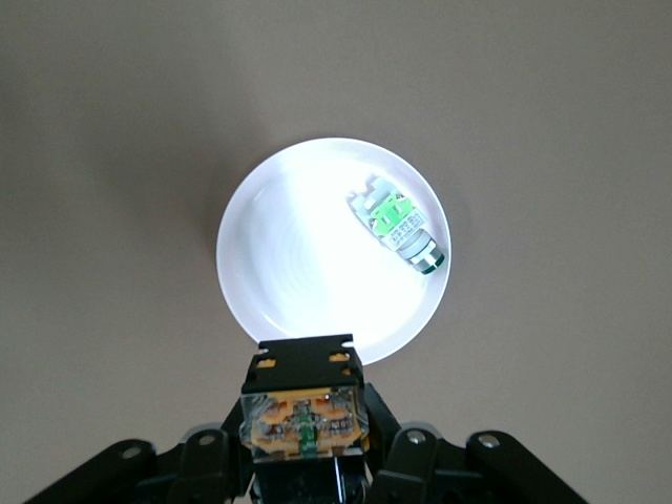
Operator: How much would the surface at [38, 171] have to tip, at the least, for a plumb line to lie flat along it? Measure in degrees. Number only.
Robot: 90
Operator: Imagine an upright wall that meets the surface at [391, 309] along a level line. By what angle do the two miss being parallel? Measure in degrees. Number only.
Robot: 87
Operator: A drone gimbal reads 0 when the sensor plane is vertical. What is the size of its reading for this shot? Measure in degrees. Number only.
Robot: 80
